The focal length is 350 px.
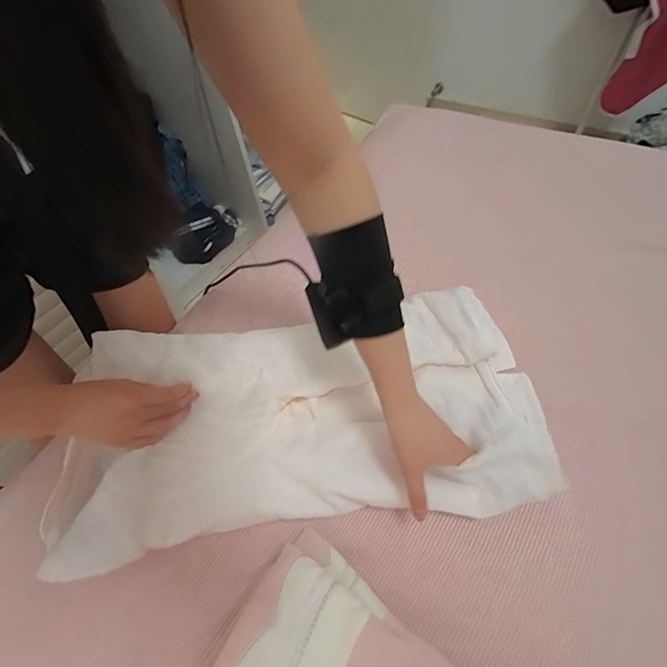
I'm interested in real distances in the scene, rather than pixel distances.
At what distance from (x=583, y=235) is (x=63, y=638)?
4.310 ft

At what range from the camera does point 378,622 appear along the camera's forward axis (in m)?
0.311

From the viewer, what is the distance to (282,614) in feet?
0.979

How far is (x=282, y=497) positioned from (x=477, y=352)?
29.9 centimetres

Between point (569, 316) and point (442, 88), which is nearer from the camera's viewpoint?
point (569, 316)

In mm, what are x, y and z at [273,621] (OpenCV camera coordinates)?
(-50, 242, 295)

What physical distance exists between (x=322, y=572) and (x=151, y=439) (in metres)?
0.223

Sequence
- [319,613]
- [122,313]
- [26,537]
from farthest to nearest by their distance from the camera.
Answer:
[26,537] > [122,313] > [319,613]

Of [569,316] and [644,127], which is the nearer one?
[569,316]

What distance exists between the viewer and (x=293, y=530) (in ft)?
1.271

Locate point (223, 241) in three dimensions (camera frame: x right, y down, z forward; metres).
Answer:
(-0.414, -0.348, 1.325)

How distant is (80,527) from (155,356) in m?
0.211

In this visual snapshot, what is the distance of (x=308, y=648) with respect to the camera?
286 mm

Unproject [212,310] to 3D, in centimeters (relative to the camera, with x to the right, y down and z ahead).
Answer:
(-20.5, -3.9, 59.5)

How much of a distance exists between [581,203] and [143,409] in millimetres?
872

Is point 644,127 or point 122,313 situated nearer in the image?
point 122,313

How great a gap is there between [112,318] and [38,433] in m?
0.202

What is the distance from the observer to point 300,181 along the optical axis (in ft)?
0.880

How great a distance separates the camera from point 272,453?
1.317ft

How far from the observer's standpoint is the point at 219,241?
51.97 inches

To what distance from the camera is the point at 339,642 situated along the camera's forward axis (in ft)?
0.954

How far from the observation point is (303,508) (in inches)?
15.22

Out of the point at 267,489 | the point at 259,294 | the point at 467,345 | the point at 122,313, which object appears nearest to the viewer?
the point at 267,489
